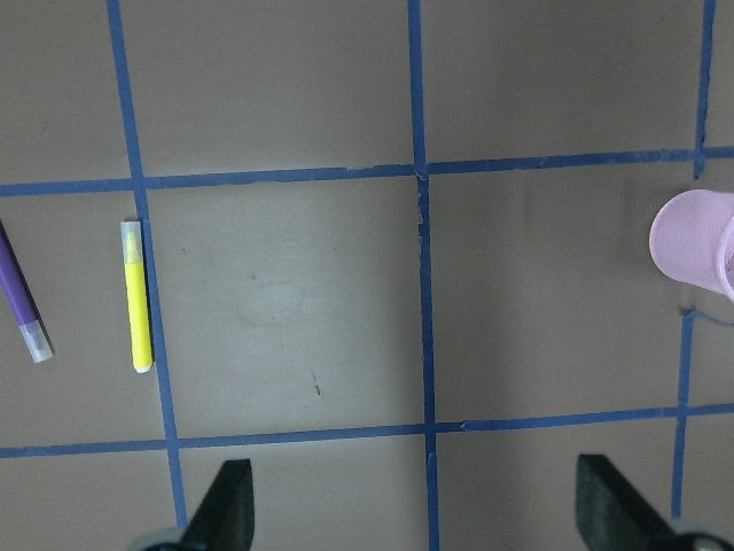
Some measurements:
1. The spot at pixel 202,41 or the spot at pixel 545,385, which one's closer?
the spot at pixel 202,41
2. How far into the scene is the spot at pixel 679,333, counting from the camera?
19.2 inches
3. Does the gap between the lens and the spot at pixel 361,88 exceed 9.3 inches? Yes or no?
yes
